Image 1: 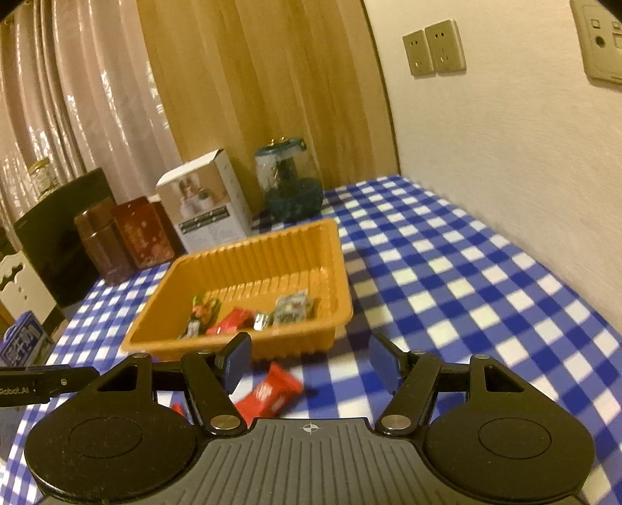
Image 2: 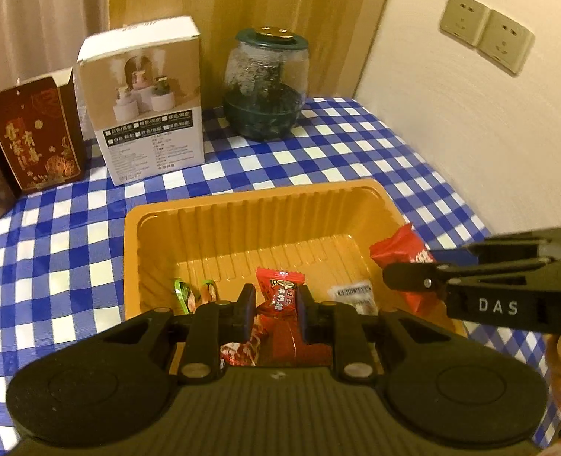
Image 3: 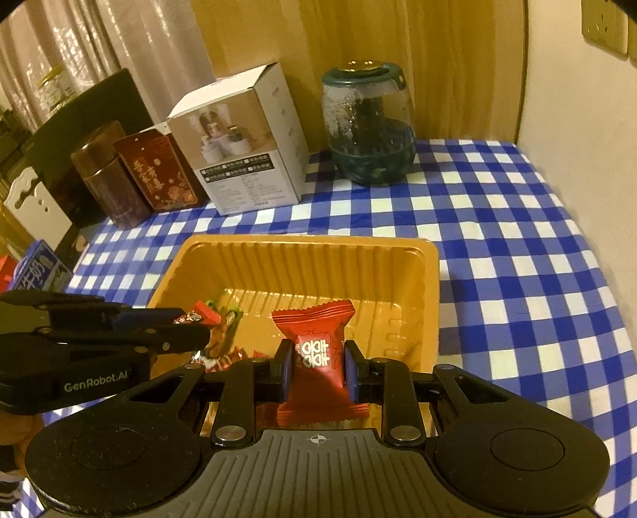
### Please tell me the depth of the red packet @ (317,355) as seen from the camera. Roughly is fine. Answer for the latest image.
129 mm

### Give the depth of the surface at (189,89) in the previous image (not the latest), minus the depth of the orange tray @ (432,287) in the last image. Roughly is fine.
53 mm

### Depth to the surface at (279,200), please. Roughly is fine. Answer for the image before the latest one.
274 mm

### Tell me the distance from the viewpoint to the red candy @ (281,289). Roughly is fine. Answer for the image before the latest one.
159 mm

